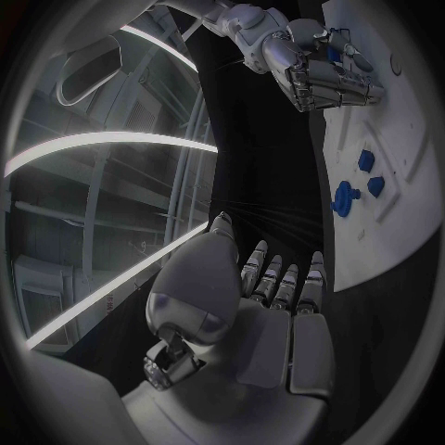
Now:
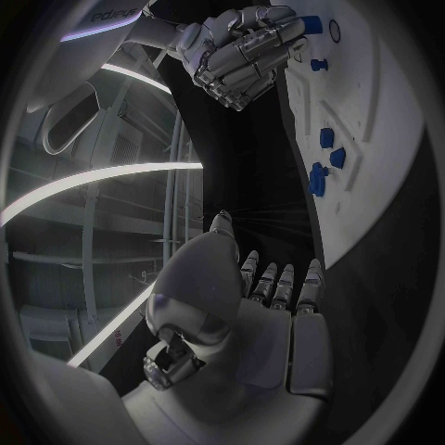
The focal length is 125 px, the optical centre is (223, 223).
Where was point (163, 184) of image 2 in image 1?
[175, 160]
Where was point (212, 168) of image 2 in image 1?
[227, 155]
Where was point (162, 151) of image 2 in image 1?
[179, 126]
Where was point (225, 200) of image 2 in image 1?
[236, 190]
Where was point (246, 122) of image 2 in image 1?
[269, 117]
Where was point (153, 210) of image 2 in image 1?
[161, 184]
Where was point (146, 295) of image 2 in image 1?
[143, 265]
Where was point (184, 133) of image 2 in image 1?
[204, 114]
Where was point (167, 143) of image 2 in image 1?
[184, 119]
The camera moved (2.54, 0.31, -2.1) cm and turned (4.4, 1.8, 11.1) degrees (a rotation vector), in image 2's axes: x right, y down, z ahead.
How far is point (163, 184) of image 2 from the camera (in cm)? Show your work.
Same point in image 1: (175, 160)
Lens distortion: too large to triangulate
Depth: about 246.8 cm
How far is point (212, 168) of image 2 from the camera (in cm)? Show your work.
Same point in image 1: (227, 155)
Lens distortion: too large to triangulate
Depth: about 178.4 cm
